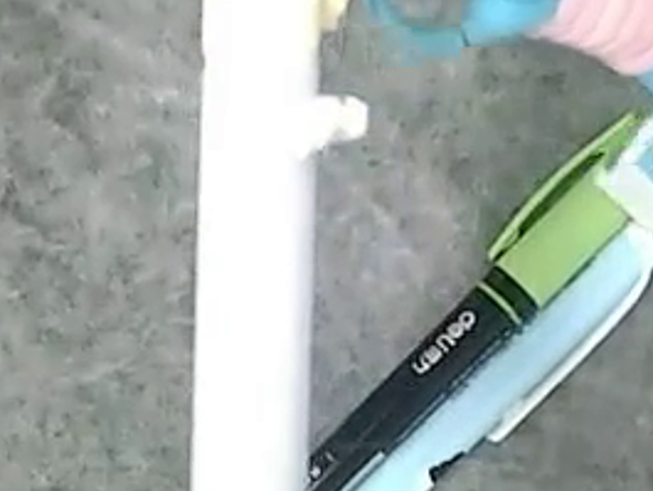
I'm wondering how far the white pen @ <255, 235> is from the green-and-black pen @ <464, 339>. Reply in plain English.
Estimated: 9.3 centimetres.
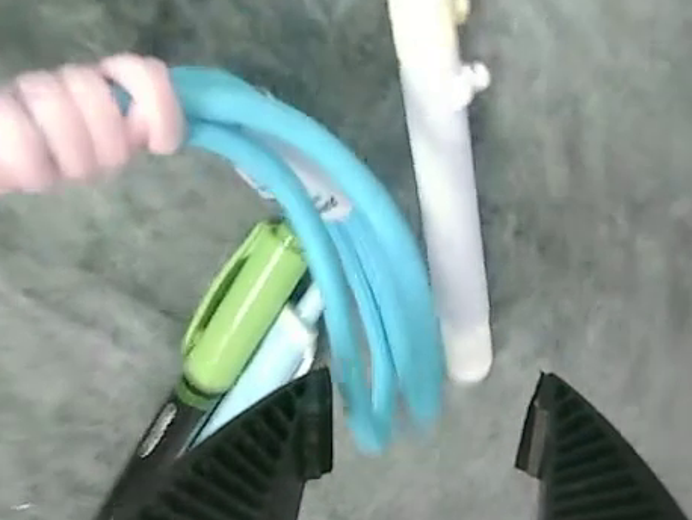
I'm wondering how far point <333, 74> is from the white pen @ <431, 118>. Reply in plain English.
Estimated: 2.3 centimetres.
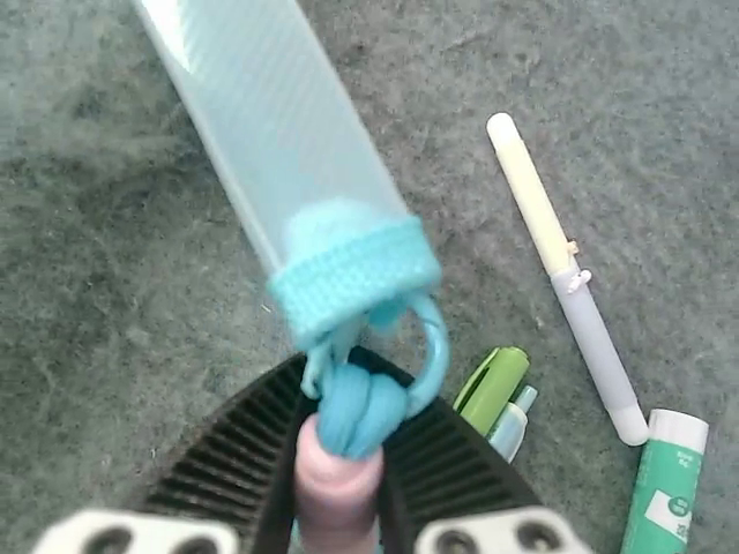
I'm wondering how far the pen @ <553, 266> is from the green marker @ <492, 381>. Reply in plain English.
Estimated: 5.4 centimetres.
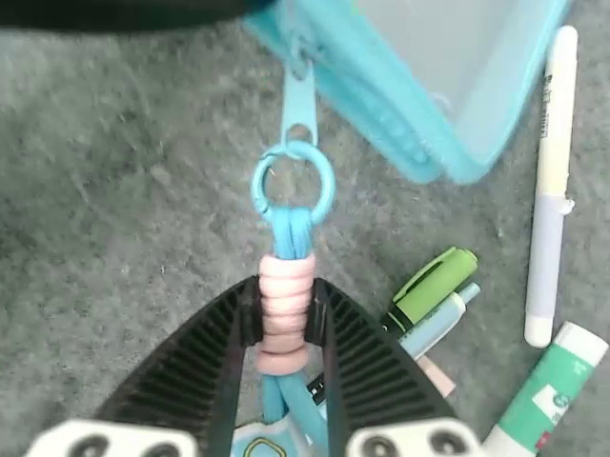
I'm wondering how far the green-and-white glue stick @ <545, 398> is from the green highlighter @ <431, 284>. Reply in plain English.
Estimated: 7.3 centimetres.
